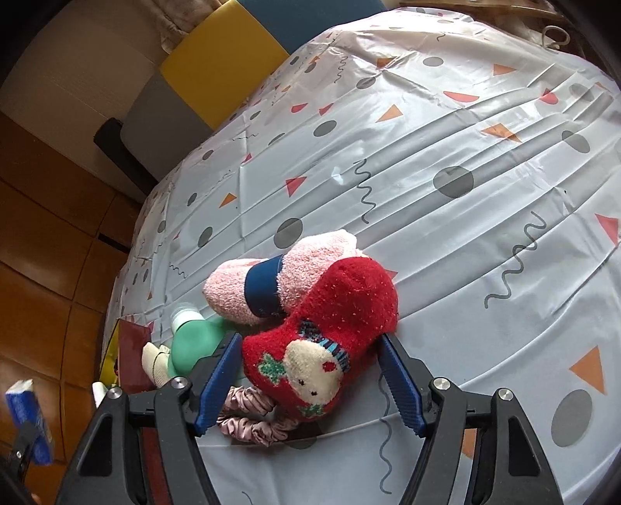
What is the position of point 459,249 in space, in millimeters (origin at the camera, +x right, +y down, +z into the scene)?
(88, -13, 119)

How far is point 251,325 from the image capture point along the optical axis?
0.179 meters

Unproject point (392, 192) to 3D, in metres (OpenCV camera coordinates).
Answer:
(0.061, -0.057, 0.160)

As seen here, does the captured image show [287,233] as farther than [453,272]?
Yes

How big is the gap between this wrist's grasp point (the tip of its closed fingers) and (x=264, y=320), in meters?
0.047

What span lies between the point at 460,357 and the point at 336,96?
328 millimetres

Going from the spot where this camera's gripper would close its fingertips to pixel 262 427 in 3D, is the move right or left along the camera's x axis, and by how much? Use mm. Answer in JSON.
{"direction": "left", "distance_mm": 29}

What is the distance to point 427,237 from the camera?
0.439 ft

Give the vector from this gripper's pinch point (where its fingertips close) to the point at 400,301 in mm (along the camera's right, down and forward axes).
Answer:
(52, -19, 1)

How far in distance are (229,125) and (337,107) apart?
356 mm

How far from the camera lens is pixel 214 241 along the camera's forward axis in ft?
0.887

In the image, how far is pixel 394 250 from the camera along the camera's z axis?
14.4 centimetres

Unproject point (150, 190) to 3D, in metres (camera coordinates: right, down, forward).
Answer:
(-0.786, -0.402, 0.942)

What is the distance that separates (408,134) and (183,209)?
0.418 m

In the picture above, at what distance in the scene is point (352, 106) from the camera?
232 mm

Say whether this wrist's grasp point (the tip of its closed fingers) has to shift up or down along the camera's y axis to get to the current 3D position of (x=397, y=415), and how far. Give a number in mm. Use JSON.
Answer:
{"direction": "down", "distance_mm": 40}

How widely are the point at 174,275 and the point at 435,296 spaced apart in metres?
0.316

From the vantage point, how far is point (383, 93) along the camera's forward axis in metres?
0.210

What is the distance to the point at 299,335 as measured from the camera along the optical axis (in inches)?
4.32

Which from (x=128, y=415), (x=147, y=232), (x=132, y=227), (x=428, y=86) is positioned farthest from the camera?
(x=132, y=227)

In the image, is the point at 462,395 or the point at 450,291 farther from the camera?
the point at 450,291

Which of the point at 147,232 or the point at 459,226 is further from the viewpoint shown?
the point at 147,232

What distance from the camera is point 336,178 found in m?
0.198

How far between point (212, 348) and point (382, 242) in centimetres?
14.6

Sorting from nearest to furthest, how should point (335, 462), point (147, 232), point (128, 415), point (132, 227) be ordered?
point (128, 415) < point (335, 462) < point (147, 232) < point (132, 227)

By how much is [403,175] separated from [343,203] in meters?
0.052

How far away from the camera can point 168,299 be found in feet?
0.934
